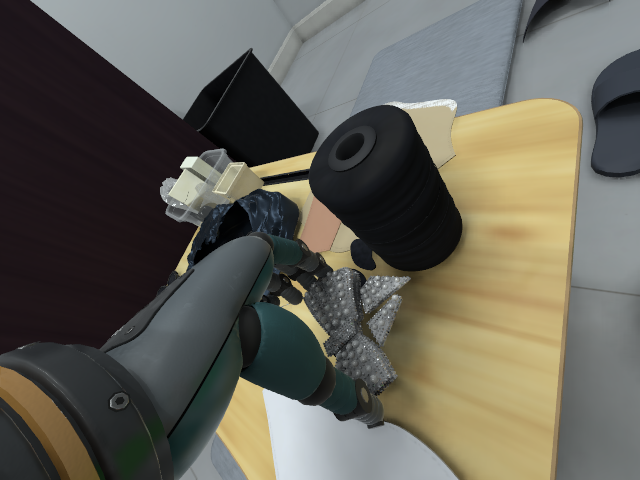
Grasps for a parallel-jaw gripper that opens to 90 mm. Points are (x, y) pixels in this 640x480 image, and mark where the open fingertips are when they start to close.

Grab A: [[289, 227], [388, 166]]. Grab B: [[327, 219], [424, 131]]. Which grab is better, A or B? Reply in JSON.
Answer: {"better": "B", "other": "finger_hits_object"}

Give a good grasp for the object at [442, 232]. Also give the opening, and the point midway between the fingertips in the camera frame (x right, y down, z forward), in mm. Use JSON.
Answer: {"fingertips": [[323, 220], [436, 132]], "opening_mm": 90, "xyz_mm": [37, -40, 170]}

